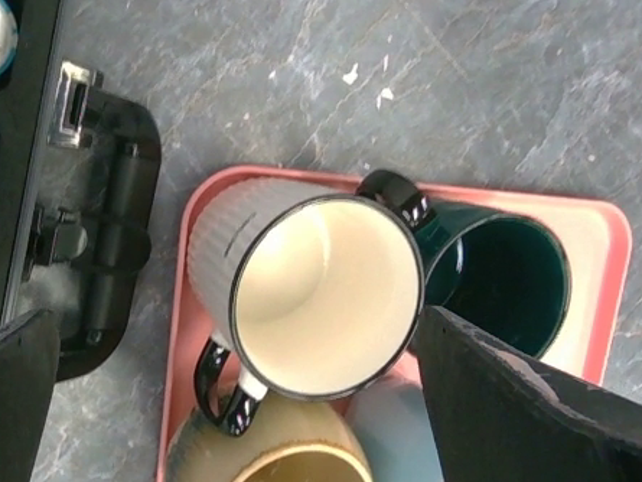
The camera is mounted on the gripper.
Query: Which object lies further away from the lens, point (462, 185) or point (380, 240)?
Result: Point (462, 185)
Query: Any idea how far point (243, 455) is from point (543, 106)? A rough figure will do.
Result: Around 28 cm
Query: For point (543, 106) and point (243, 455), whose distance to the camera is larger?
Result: Point (543, 106)
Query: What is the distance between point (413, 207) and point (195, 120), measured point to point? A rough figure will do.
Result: Around 12 cm
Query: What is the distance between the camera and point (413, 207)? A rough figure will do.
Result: Around 30 cm
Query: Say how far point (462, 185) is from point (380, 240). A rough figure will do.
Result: Around 13 cm
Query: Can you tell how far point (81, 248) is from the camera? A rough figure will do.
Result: Around 29 cm
